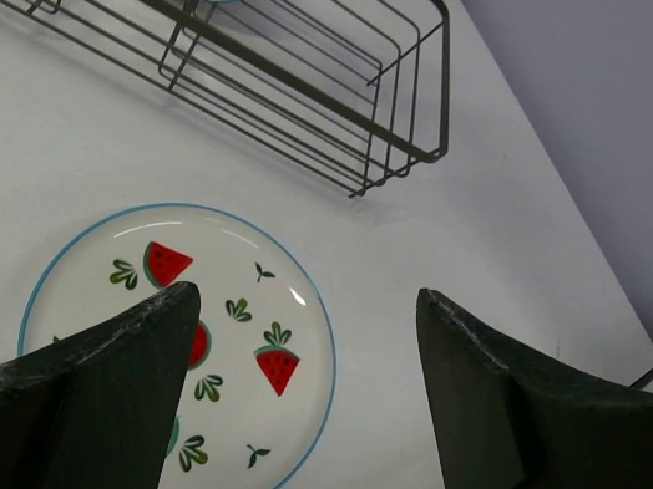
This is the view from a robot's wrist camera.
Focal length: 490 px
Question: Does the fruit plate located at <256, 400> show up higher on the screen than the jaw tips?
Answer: No.

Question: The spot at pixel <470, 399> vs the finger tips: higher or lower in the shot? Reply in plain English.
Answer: The spot at pixel <470, 399> is lower in the shot.

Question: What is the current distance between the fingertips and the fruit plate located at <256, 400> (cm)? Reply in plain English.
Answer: Distance is 20.8 centimetres.

